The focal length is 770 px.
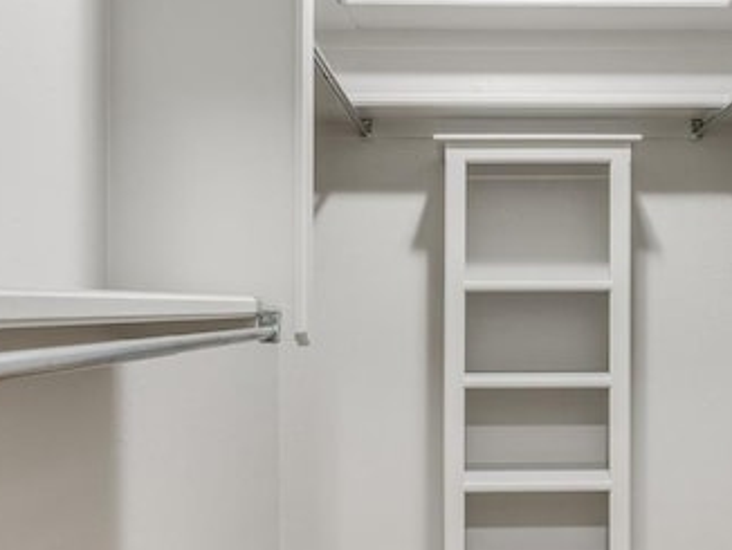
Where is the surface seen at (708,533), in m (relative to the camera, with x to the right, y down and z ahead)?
(1.13, 0.86, 2.36)

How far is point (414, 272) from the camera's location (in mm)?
2531

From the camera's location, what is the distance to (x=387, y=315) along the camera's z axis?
2.54 metres

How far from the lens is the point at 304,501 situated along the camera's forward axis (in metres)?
2.56

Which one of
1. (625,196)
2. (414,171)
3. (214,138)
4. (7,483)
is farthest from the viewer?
(414,171)

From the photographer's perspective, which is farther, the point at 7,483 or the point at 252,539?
the point at 252,539

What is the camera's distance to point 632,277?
7.94ft

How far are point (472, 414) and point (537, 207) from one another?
71 centimetres

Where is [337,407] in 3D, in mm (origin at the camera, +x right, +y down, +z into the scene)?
(-80, 437, 2559)

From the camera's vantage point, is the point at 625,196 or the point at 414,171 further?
the point at 414,171

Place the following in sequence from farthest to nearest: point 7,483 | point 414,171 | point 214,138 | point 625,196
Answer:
point 414,171, point 625,196, point 214,138, point 7,483

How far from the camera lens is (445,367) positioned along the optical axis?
2.25 m

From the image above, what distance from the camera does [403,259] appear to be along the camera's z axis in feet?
8.32

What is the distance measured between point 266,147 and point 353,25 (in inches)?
49.8

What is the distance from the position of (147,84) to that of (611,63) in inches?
61.4

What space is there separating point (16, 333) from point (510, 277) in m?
1.59

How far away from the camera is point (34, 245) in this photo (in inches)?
48.9

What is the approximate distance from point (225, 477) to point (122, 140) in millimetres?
990

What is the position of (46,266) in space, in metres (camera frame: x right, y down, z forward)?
(-0.47, -0.01, 1.27)

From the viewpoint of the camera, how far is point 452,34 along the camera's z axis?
2.46 m

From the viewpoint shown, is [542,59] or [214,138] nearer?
[214,138]

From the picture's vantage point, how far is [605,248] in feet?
7.91

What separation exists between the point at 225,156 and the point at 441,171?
1.26m
